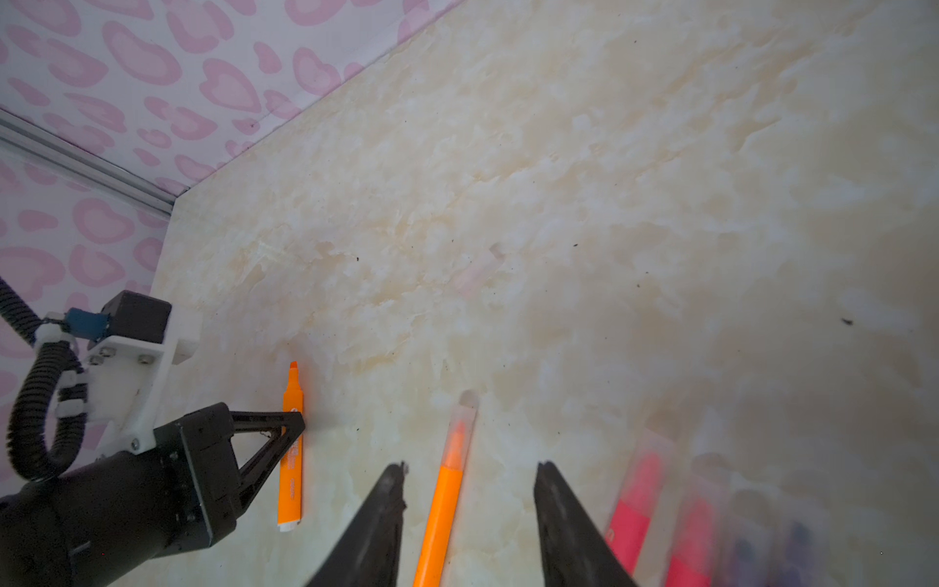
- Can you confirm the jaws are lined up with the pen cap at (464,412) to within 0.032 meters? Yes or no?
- no
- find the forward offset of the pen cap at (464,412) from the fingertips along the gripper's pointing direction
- Approximately 10.3 centimeters.
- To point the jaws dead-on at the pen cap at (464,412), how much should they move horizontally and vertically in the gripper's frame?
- 0.1 centimeters to the right, then 7.8 centimeters down.
